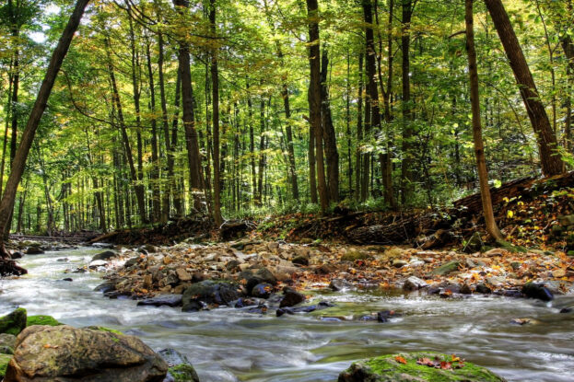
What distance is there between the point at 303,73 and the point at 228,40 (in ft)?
28.8

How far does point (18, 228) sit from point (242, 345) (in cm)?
3826

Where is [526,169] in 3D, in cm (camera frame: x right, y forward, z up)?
(1045, 2117, 91)

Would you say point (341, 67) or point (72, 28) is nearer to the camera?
point (72, 28)

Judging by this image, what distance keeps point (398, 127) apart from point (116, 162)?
1191 inches

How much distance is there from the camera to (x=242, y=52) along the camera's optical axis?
1191 centimetres

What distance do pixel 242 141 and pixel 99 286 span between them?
84.8 ft

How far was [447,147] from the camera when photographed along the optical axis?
18.3 metres

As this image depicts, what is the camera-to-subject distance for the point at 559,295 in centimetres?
739

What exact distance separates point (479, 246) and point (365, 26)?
242 inches

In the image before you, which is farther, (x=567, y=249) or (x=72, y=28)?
(x=72, y=28)

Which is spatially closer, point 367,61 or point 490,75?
point 490,75

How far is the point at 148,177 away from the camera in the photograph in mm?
23297

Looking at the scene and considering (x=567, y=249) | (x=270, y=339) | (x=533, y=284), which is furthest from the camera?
(x=567, y=249)

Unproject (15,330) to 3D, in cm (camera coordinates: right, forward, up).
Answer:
(-258, 481, -134)

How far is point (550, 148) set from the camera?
1165cm

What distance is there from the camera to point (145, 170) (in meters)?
22.4

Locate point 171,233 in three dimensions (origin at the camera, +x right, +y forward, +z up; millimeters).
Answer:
(-4721, 20728, -1784)

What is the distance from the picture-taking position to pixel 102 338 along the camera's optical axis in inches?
124

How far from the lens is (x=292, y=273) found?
10.5m

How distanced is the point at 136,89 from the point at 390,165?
1533cm

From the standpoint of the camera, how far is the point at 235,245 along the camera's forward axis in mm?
14380

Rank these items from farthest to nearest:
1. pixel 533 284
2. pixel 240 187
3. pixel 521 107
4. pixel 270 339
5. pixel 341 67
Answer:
1. pixel 240 187
2. pixel 341 67
3. pixel 521 107
4. pixel 533 284
5. pixel 270 339
